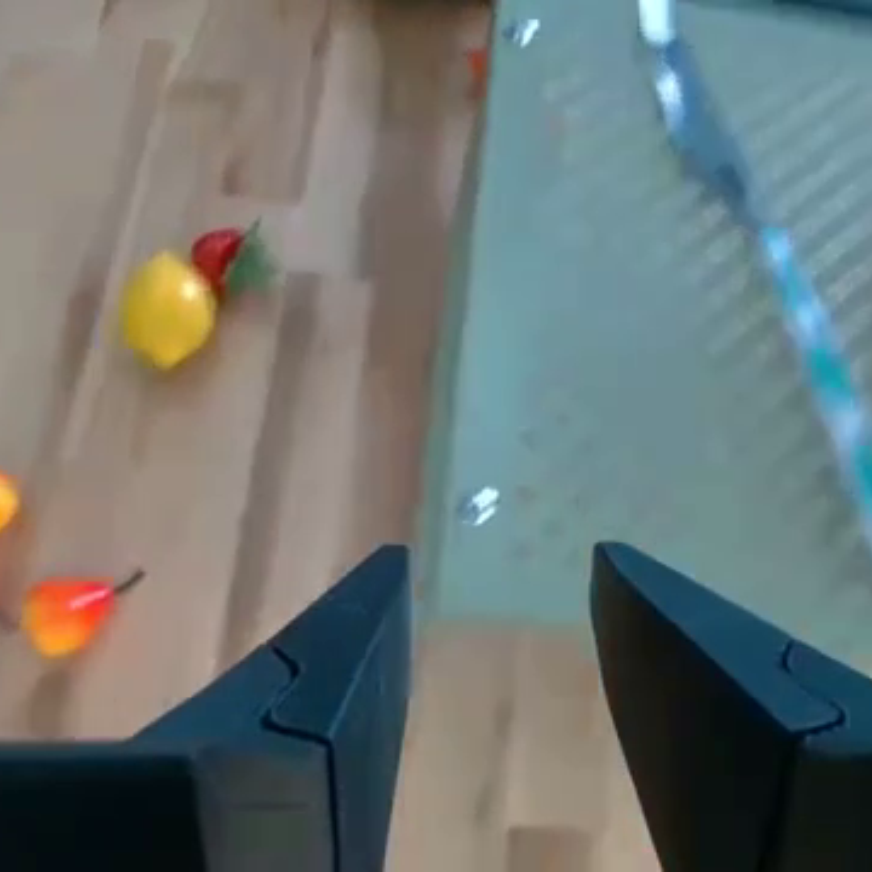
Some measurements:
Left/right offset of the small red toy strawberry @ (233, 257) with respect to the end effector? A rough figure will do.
Probably 11 cm left.
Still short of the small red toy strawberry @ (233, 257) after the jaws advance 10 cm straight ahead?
yep
